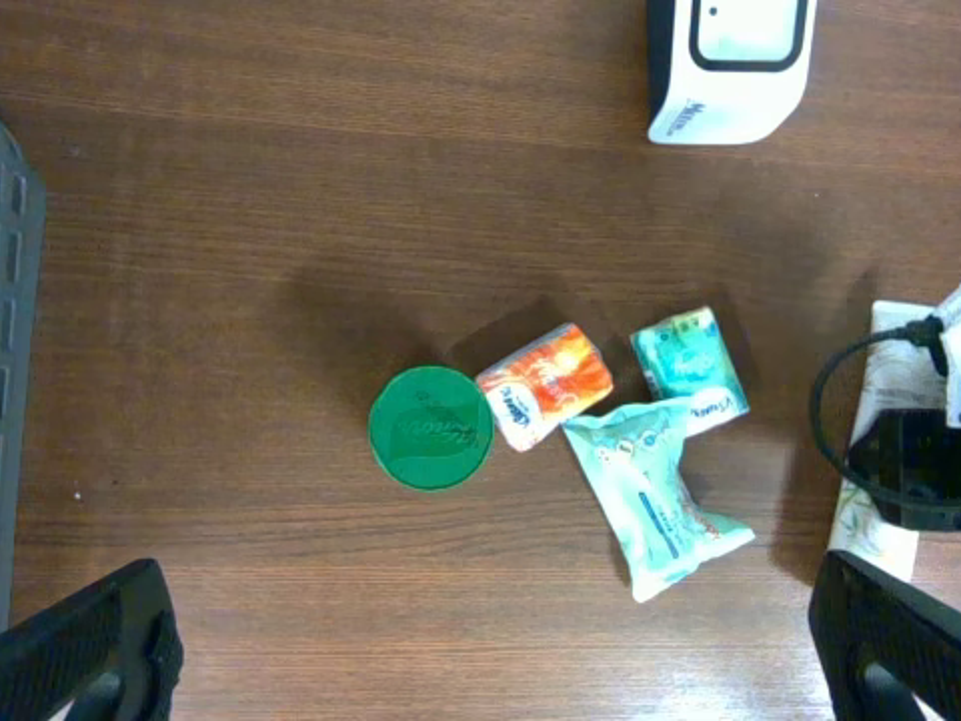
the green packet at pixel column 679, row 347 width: 0.055 m
